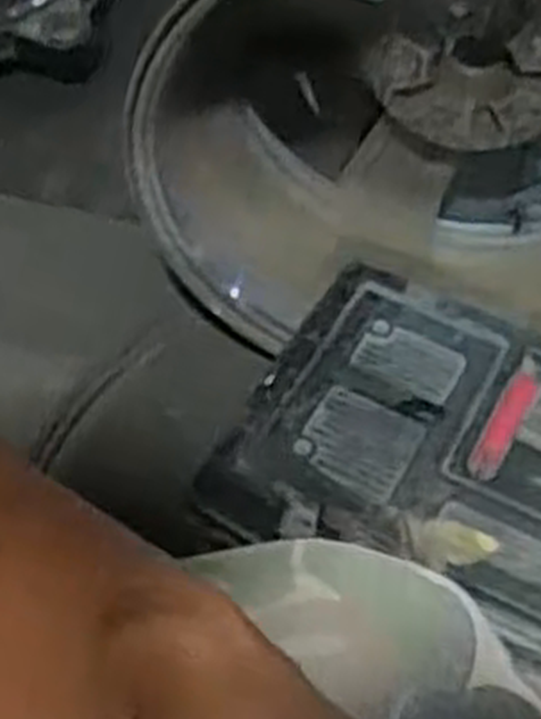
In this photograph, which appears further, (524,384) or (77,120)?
(77,120)

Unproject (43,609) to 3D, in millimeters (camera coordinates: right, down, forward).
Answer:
(-45, 49, 242)

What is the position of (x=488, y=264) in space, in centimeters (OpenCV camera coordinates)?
(18.1, -7.9, 99.5)

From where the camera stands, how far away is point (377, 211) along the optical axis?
3.325 feet

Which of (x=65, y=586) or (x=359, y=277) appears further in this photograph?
(x=359, y=277)

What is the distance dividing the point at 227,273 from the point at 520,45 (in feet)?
0.87

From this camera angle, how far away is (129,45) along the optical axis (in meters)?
1.37

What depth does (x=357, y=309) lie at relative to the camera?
71.1 cm

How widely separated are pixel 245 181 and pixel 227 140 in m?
0.04

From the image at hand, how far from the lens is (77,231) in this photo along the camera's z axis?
1051 mm

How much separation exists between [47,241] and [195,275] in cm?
23.2

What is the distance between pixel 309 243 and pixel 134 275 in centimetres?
16.3

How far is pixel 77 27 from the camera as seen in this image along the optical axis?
1.18 metres

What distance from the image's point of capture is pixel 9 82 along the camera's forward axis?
3.817 feet

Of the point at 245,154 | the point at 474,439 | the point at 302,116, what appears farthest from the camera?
the point at 302,116

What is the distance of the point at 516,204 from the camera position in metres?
1.06

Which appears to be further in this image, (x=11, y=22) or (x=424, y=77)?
(x=11, y=22)

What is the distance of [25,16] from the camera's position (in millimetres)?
1158

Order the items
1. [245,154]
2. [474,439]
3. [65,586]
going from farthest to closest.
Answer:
[245,154], [474,439], [65,586]

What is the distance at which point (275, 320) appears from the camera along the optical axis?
93.9cm

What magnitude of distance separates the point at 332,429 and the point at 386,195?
398 millimetres

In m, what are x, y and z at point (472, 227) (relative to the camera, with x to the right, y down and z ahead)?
(0.175, -0.116, 1.040)

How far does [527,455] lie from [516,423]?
2.1cm
